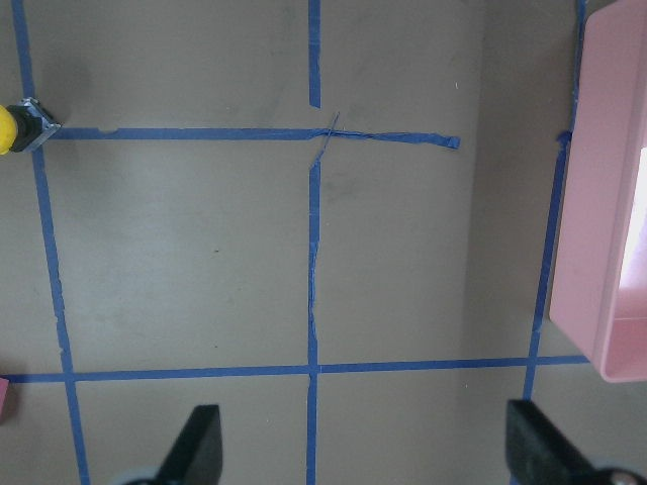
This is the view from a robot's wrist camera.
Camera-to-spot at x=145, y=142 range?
It's about 41.4 centimeters away.

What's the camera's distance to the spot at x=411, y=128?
Estimated at 42.9 centimeters.

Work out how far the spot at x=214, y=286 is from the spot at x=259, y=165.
Straight line: 12.5 centimeters.

